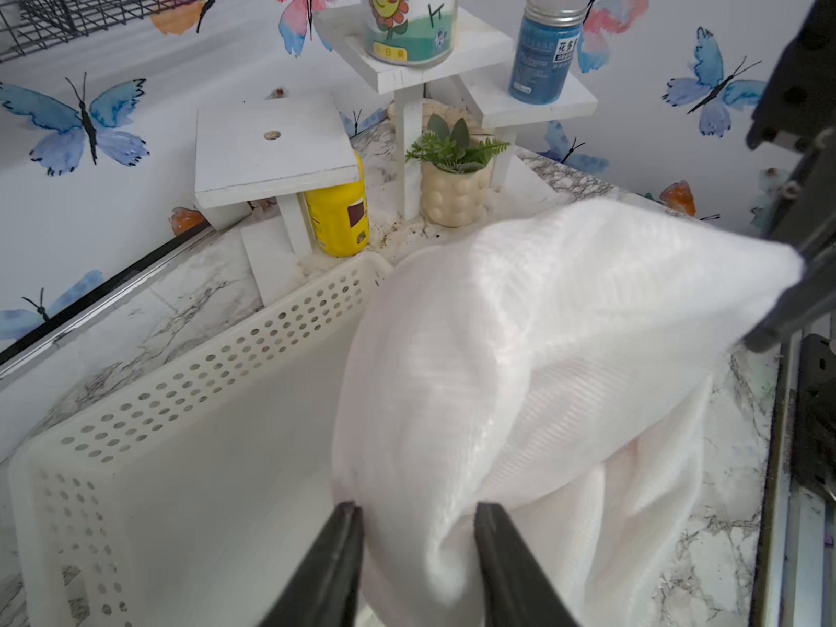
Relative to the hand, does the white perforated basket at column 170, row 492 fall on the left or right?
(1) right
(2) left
(2) left
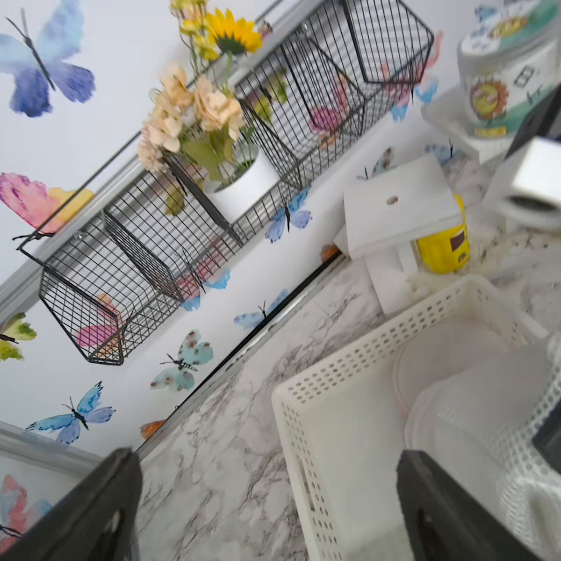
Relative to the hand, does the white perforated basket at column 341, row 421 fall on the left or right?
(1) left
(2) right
(2) right
